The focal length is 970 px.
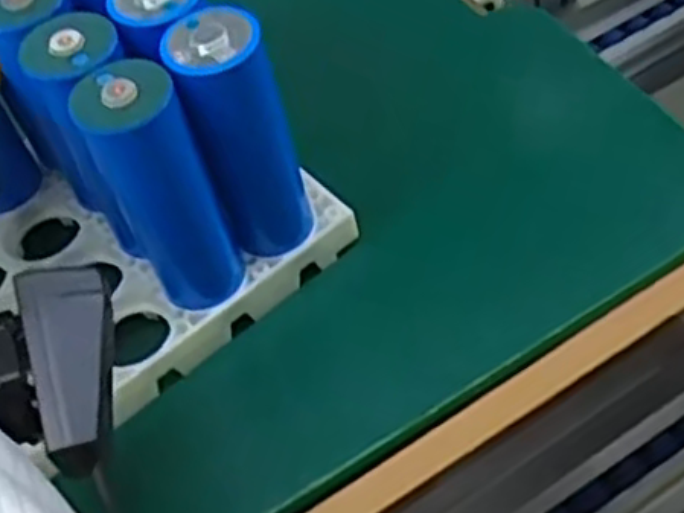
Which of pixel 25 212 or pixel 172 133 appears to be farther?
pixel 25 212

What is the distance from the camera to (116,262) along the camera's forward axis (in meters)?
0.51

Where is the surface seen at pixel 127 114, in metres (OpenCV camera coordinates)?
(-0.084, -0.055, 0.385)

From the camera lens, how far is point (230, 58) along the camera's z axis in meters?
0.40

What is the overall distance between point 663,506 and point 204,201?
0.58 m

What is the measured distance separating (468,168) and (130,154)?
0.872ft

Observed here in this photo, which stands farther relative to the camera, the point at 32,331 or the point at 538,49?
the point at 538,49

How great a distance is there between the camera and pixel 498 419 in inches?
18.67

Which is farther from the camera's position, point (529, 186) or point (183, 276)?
point (529, 186)

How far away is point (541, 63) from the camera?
23.61 inches

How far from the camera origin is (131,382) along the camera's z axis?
469 millimetres

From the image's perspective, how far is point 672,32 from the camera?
1172 mm

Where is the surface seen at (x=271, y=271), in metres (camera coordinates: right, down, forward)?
(-0.035, 0.008, 0.491)

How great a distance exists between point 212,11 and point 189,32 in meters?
0.02

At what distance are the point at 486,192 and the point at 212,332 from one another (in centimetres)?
20.2

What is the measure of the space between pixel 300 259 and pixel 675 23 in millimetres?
842

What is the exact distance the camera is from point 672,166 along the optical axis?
54.0 cm

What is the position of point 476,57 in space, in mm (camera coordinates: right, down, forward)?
(85, -127, 611)

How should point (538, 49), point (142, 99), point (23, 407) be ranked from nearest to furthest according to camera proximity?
point (23, 407), point (142, 99), point (538, 49)

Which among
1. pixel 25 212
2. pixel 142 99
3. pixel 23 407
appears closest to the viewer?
pixel 23 407

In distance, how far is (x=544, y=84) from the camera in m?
0.59

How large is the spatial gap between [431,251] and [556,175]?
8.9 cm

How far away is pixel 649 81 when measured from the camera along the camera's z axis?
121.8 centimetres
